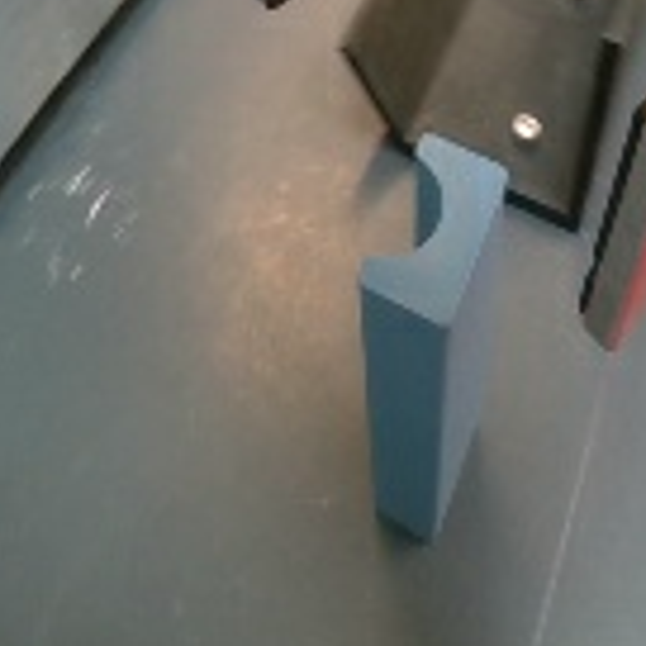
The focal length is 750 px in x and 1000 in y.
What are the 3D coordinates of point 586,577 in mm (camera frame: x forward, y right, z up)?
(236, 85, -61)

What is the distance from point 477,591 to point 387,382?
0.077 m

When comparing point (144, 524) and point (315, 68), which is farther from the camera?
point (315, 68)

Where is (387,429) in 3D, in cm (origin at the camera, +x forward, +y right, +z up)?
(21.0, 1.8, -2.2)

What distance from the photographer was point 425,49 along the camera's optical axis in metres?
0.319

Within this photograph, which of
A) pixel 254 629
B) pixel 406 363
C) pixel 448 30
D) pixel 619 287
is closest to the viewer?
pixel 619 287

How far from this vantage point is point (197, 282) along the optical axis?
0.296 metres

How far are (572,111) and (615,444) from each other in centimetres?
11.4

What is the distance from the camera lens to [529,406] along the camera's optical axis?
262 millimetres

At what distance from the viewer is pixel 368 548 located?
247 millimetres

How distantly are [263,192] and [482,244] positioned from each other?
0.156 m

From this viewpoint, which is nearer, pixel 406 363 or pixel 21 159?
pixel 406 363

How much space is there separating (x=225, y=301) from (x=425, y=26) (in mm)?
126

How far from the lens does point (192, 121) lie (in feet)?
1.092

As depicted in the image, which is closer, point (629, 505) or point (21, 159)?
point (629, 505)

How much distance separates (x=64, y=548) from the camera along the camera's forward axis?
257mm

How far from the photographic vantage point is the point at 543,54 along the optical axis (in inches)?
12.72

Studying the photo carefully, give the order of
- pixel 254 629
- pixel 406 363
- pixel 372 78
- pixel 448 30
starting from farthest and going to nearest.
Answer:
pixel 448 30 > pixel 372 78 > pixel 254 629 > pixel 406 363

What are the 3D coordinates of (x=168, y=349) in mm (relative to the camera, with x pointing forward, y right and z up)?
(285, -57, -7)

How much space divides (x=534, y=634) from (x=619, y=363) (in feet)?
0.270

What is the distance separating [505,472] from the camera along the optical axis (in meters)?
0.253

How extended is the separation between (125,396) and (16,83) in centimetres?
12.2

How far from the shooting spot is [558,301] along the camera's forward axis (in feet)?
0.913
